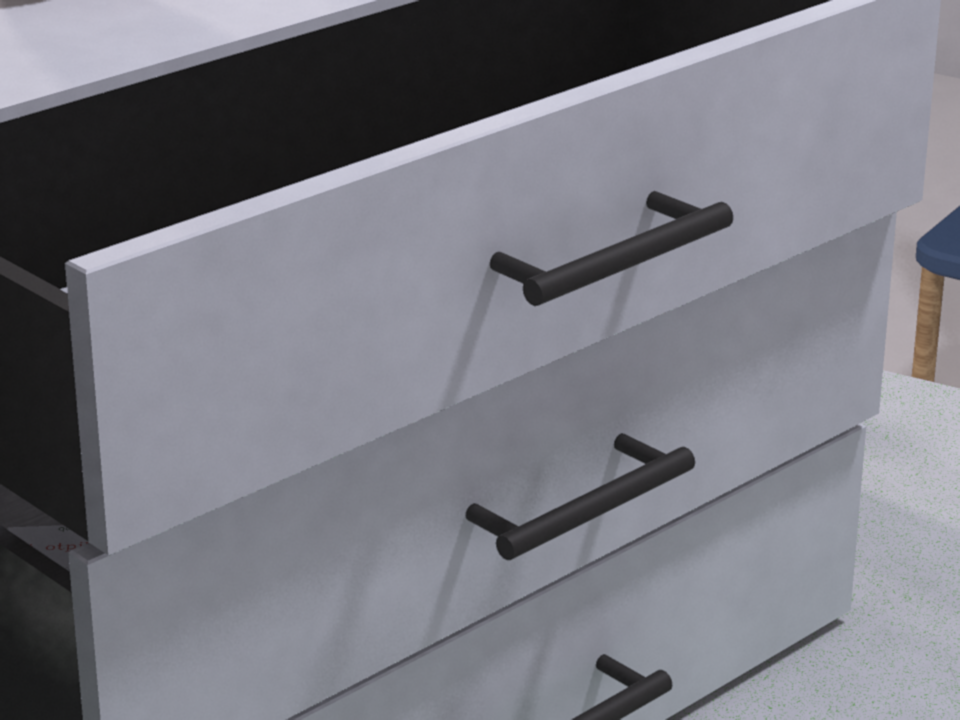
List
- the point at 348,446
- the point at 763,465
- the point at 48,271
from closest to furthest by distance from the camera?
the point at 348,446 < the point at 48,271 < the point at 763,465

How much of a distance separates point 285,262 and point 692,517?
1.093 feet

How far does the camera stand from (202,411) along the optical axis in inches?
33.50

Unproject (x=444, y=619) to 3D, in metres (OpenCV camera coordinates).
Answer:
(-0.015, 0.109, 1.007)

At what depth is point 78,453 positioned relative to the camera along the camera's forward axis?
84.0 cm

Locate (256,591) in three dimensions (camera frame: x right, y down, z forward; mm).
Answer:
(-86, 89, 922)

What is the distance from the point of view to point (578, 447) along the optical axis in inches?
40.60

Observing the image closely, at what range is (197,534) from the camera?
2.918ft

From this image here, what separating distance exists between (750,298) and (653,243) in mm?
152

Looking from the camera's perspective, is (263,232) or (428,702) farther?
(428,702)

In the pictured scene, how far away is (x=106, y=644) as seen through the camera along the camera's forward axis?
2.874 feet

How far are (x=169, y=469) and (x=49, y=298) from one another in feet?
0.248

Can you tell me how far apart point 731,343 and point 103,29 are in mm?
313

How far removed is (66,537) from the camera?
3.362ft

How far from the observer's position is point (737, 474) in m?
1.122

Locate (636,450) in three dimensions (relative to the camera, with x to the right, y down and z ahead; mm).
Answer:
(68, 39, 1039)

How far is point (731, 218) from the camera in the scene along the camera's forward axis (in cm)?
96.9

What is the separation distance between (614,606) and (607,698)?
0.050 m

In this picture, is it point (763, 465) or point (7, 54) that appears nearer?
point (7, 54)

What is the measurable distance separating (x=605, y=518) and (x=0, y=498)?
267 millimetres

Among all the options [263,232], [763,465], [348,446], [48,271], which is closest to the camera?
[263,232]

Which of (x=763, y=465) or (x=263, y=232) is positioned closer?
(x=263, y=232)

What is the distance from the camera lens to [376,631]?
0.979 m
